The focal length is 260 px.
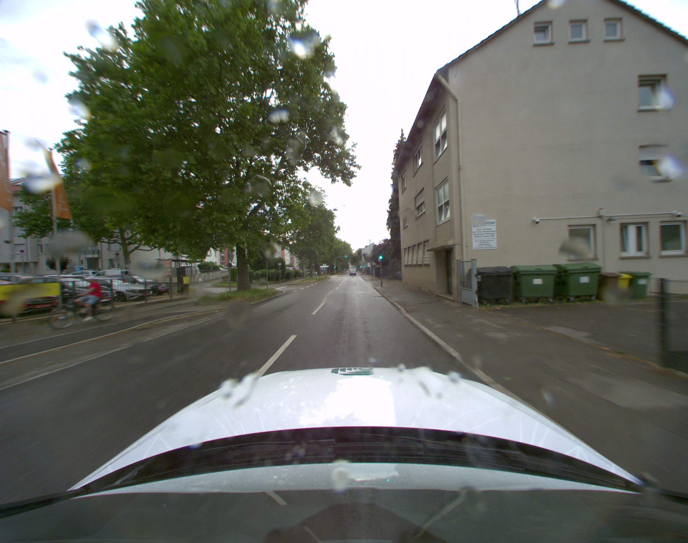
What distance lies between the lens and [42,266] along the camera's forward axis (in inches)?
1508

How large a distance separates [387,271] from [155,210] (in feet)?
80.8

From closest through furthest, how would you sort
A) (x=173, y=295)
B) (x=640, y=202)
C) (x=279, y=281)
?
(x=640, y=202)
(x=173, y=295)
(x=279, y=281)

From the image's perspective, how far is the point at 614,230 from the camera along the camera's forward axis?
10.5m

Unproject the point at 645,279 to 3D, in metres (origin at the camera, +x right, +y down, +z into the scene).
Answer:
(11.14, 0.34, 9.65)

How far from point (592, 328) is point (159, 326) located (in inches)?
463

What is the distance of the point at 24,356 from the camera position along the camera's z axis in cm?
535

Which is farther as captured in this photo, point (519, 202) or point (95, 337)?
point (519, 202)

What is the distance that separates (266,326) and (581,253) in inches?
498

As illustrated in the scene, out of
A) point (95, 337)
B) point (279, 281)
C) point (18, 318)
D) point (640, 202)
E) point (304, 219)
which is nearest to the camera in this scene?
point (95, 337)

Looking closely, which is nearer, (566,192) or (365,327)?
(365,327)

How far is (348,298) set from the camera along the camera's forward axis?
14.4m

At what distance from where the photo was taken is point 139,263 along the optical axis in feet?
126

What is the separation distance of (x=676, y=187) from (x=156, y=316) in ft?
69.5

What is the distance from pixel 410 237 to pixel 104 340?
664 inches

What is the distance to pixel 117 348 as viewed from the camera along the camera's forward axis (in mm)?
5321

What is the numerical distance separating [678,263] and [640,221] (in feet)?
7.33

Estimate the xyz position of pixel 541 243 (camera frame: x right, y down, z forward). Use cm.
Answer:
(795, -108, 1060)

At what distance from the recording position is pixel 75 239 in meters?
32.0

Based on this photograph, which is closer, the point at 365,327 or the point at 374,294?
the point at 365,327

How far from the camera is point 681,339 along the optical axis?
348cm

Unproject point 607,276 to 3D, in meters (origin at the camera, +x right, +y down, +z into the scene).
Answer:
(9.49, 0.22, 9.45)

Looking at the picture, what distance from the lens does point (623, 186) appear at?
412 inches
